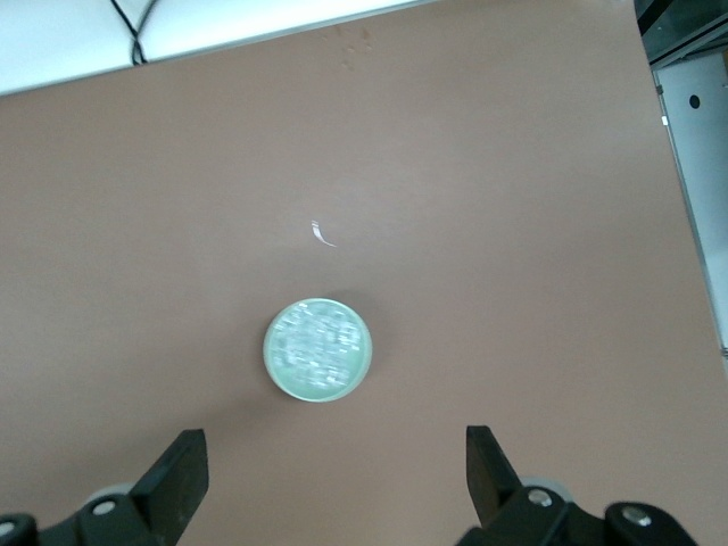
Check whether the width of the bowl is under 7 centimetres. No
